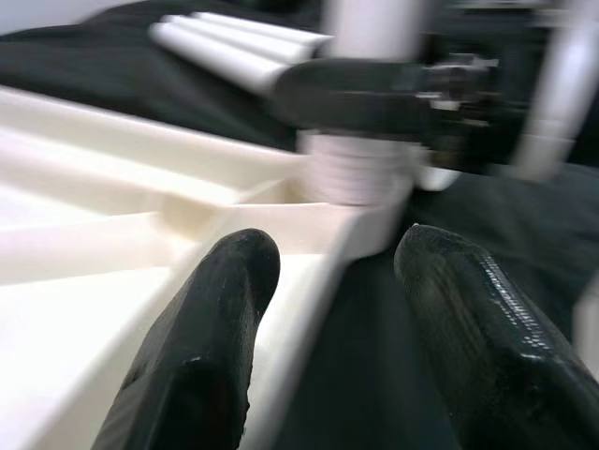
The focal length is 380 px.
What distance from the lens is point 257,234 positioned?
93 millimetres

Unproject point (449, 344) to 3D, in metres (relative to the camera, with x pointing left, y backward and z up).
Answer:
(-0.027, -0.069, -0.022)

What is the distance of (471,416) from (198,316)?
4.9cm

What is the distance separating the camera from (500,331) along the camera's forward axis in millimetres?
59

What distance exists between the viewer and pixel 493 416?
60 millimetres

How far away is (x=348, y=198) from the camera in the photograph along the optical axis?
181mm

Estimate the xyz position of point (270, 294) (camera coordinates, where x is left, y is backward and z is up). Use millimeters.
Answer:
(8, -98, -18)

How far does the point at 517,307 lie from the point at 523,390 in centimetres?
1.3

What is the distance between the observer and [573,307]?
0.200 meters

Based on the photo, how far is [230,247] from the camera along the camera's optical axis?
0.082 metres

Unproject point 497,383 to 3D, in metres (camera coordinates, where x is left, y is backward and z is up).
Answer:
(-0.030, -0.058, -0.025)

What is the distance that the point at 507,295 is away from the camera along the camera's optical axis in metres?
0.064

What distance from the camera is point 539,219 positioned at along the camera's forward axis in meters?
0.254

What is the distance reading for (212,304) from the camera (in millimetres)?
64

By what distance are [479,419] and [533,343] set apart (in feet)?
0.054

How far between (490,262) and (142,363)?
0.064 meters

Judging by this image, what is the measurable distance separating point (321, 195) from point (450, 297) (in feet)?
0.390
